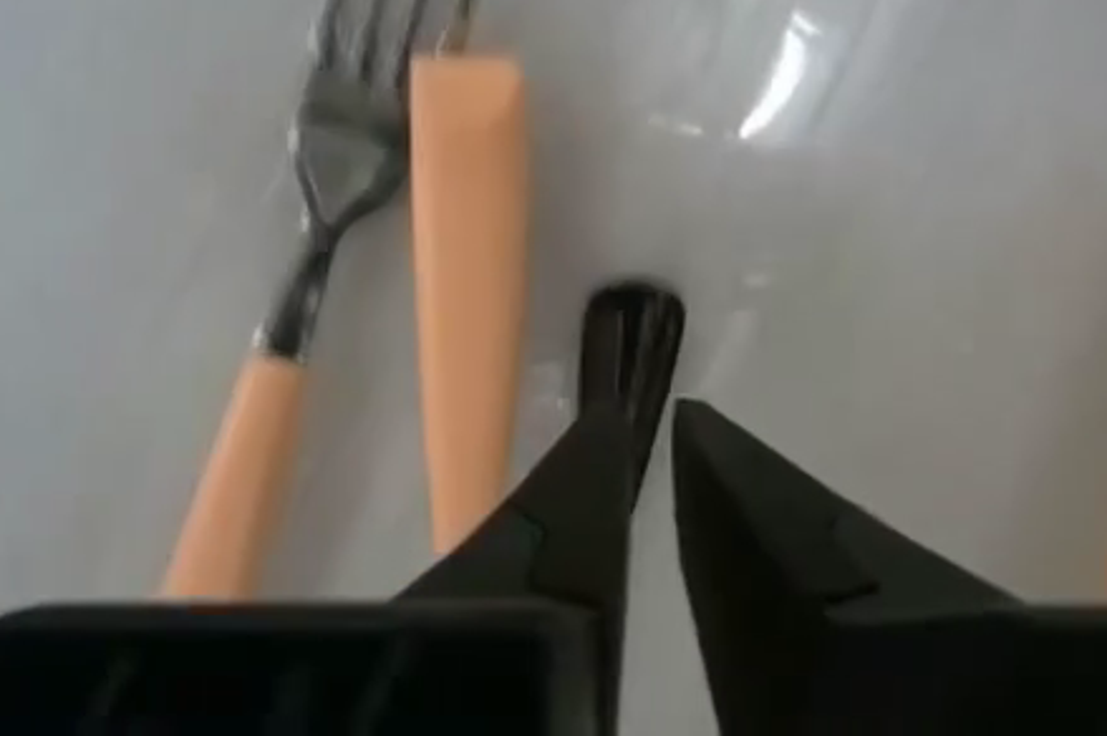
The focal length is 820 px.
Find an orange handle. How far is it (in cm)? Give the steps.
Location: (230, 520)
Edge pixels: (206, 471), (281, 498)
Size in the image = sqrt((281 - 206)^2 + (498 - 471)^2) = 80 px
True size: about 1.4 cm
Distance = focal length * true size / size in the image = 820 * 1.4 / 80 = 14.3 cm
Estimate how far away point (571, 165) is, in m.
0.146
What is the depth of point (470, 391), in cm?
13.2
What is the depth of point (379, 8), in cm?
13.7
